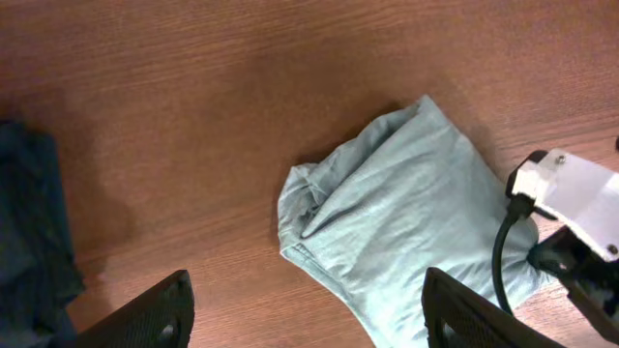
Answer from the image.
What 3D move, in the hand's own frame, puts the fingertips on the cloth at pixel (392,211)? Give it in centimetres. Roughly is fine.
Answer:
Right by 7 centimetres / down by 8 centimetres / forward by 17 centimetres
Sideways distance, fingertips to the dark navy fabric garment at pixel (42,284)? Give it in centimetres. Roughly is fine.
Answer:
Left by 21 centimetres
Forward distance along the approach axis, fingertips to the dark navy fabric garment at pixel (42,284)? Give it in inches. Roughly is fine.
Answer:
4 inches
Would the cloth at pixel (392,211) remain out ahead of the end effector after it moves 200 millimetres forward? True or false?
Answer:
False
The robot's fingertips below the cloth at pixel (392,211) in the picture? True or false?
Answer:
True
